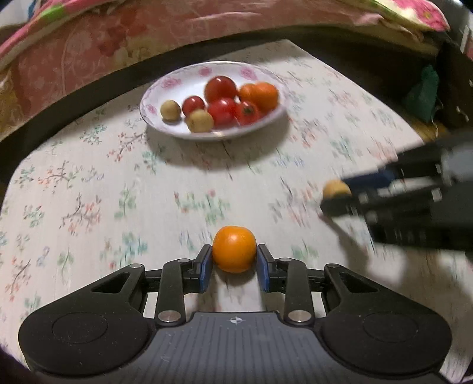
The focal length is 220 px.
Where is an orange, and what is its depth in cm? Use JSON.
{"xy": [233, 247], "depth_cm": 13.9}
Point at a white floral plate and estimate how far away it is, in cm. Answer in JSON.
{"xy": [186, 81], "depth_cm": 29.0}
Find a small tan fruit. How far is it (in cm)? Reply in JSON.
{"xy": [170, 108], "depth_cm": 23.7}
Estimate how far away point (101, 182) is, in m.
0.212
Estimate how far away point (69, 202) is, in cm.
19.7
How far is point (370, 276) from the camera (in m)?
0.156
